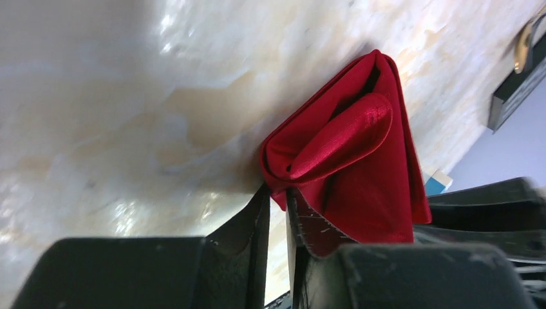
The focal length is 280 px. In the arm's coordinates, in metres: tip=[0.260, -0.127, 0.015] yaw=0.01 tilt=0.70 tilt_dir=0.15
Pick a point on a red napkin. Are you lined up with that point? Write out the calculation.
Red napkin: pixel (338, 152)
Going straight down, the gripper lands at: (271, 184)
Gap right in the image ≈ 0.023 m
Gap up in the image ≈ 0.028 m
Image right, in the arm's axes = (cos(yaw), sin(yaw)) = (cos(0.01), sin(0.01)) = (1.000, 0.010)
Image up, in the arm's axes = (-sin(yaw), cos(yaw)) = (-0.010, 1.000)
Move = gap right * image right + gap up * image up = 0.023 * (1.000, 0.010) + 0.028 * (-0.010, 1.000) = (0.023, 0.028) m
New position = tip + move = (0.260, -0.127) + (0.023, 0.028) = (0.283, -0.099) m
Distance to move = sqrt(0.023^2 + 0.028^2) = 0.036 m
Lined up (within 0.02 m)? 0.036 >= 0.02, so no
